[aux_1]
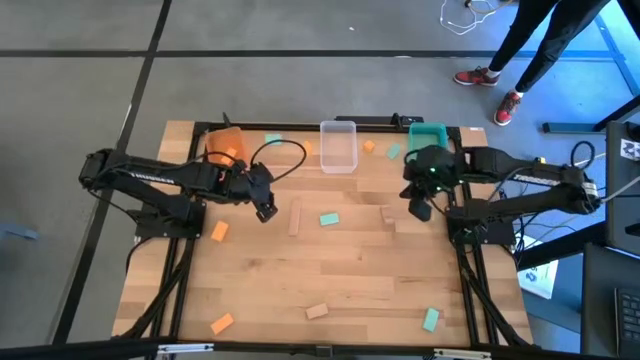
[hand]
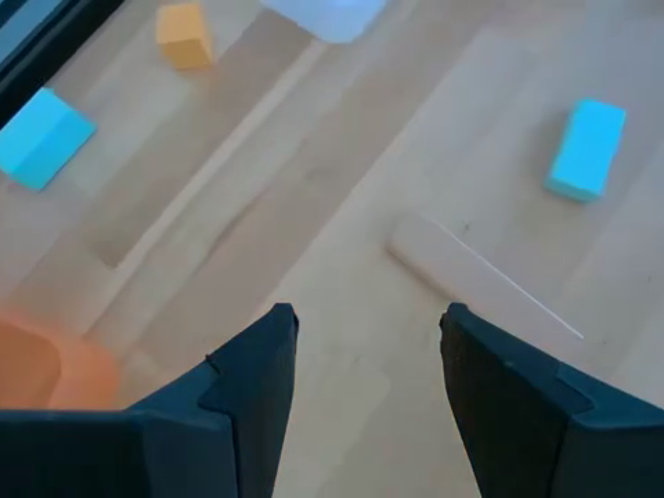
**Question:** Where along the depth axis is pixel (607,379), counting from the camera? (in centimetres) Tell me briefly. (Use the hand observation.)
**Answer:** About 25.8 centimeters from the camera.

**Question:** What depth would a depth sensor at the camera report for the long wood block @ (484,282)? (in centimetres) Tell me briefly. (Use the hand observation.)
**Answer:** About 27.4 centimeters.

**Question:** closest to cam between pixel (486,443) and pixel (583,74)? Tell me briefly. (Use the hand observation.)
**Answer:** Looks like pixel (486,443).

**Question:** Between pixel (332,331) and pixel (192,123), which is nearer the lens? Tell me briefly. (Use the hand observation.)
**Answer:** Closer: pixel (332,331)

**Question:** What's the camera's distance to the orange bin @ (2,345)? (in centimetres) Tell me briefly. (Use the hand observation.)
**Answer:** About 28.4 centimeters.

